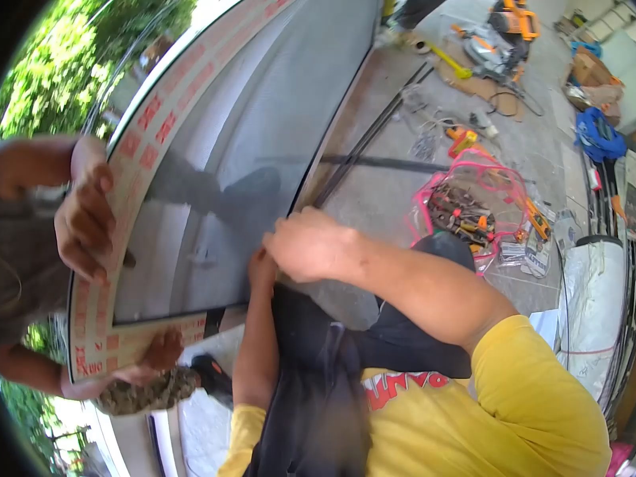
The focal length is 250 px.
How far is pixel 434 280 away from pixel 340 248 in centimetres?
10.9

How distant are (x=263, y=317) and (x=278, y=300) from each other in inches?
2.86

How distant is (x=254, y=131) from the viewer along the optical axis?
88.4 centimetres

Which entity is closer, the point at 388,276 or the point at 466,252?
the point at 388,276

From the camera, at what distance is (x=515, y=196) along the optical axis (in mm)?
546

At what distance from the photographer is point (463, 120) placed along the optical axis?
74.6 centimetres

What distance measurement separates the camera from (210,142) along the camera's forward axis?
32.53 inches

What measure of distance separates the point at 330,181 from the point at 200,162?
495mm

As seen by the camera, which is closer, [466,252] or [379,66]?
[466,252]

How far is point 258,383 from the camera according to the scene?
0.345 metres

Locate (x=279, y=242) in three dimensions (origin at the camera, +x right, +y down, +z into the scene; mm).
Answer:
(-46, 5, 289)

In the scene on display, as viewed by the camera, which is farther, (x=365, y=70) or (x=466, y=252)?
(x=365, y=70)

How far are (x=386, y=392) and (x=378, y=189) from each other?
62.3 cm

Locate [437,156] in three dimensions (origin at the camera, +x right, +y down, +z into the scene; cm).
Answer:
(41.7, -29.4, 75.6)

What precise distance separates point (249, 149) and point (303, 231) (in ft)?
2.397

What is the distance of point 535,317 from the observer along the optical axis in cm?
58.6

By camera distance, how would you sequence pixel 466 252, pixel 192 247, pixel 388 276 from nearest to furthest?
pixel 388 276 < pixel 466 252 < pixel 192 247

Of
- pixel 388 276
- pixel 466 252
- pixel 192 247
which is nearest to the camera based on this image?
pixel 388 276

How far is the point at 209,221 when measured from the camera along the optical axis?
0.815 metres

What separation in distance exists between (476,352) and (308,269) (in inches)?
8.74

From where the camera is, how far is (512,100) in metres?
0.730

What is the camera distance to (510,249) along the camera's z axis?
642 millimetres

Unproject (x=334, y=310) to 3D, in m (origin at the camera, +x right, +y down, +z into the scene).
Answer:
(0.047, 0.217, 0.711)
